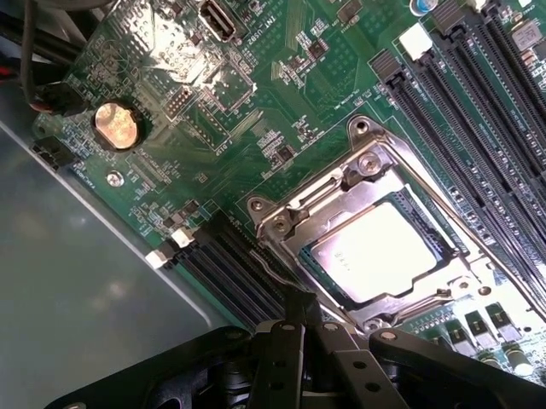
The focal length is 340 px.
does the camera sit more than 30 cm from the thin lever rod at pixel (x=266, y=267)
no

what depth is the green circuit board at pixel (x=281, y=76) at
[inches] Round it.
5 in

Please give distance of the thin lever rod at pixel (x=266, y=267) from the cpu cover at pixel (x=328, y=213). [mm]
45 mm

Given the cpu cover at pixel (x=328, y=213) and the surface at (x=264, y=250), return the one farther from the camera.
the surface at (x=264, y=250)

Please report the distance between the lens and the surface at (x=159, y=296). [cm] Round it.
17 cm

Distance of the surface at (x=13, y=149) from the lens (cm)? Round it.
15 cm

